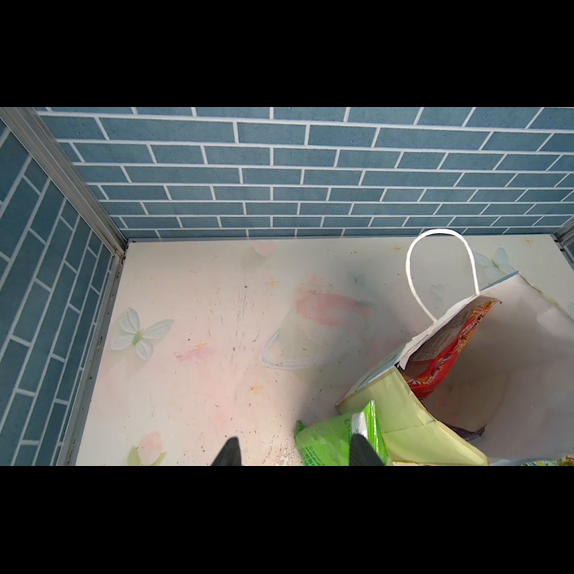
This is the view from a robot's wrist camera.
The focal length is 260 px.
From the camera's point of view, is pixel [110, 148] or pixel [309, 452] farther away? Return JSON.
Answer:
{"result": "pixel [110, 148]"}
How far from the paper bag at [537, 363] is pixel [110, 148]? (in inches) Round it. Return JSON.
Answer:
{"result_in": 29}
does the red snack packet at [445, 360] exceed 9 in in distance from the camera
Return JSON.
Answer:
{"result": true}
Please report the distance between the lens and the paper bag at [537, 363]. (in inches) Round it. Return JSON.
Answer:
{"result_in": 13}
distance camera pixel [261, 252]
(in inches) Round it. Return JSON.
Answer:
{"result_in": 25}
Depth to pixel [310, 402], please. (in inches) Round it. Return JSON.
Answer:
{"result_in": 19}
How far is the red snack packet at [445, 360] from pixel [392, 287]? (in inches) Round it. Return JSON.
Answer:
{"result_in": 12}
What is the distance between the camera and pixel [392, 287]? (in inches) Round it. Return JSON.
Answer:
{"result_in": 24}
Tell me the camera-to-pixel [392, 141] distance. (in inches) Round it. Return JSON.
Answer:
{"result_in": 19}
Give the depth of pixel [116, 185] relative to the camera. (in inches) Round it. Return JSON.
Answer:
{"result_in": 21}
